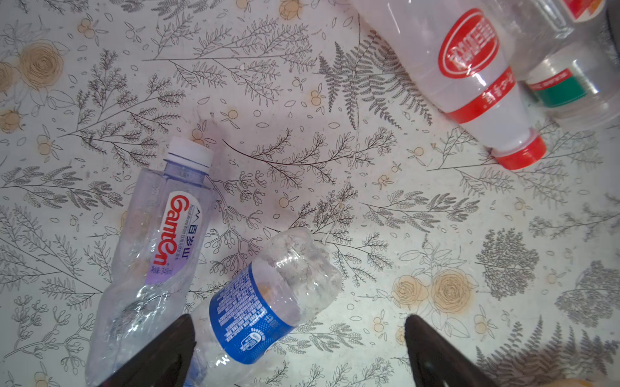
Q: Now determine: the Ganten bottle near column 160, row 234 or the surface at column 193, row 16, which is farther from the camera? Answer in a sentence.
A: Of the Ganten bottle near column 160, row 234 and the surface at column 193, row 16, the more remote from the camera is the surface at column 193, row 16.
Q: Order the crushed blue-label bottle near column 255, row 311 and the surface at column 328, row 66 by distance to the camera: which is closest? Answer in a sentence.
A: Weighing the crushed blue-label bottle near column 255, row 311 against the surface at column 328, row 66 for camera distance, the nearer is the crushed blue-label bottle near column 255, row 311.
Q: Given 3 inches, is the surface at column 232, row 181 nearer the camera than that? Answer yes or no.
A: no
Q: Give me the direct distance from the Ganten bottle near column 160, row 234 to the surface at column 135, row 77. Answer in a sentence.
A: In the real scene, the Ganten bottle near column 160, row 234 and the surface at column 135, row 77 are separated by 5.9 inches, point to point.
Q: Measure the crushed blue-label bottle near column 255, row 311 to the surface at column 193, row 16, straight line. Answer in a sentence.
A: The 3D distance between the crushed blue-label bottle near column 255, row 311 and the surface at column 193, row 16 comes to 9.7 inches.
Q: i need the depth for the surface at column 419, row 248
Answer in a sentence.
A: Measured from the camera, the surface at column 419, row 248 is 8.1 inches away.
Q: What distance separates the surface at column 323, row 246 from the camera? Answer in a sentence.
A: Along the camera's viewing axis, the surface at column 323, row 246 is 8.0 inches out.
Q: If you measured straight from the surface at column 328, row 66 to the surface at column 393, row 308 with a ruler, what would you get? Answer in a sentence.
A: A string stretched from the surface at column 328, row 66 to the surface at column 393, row 308 would measure 8.7 inches.
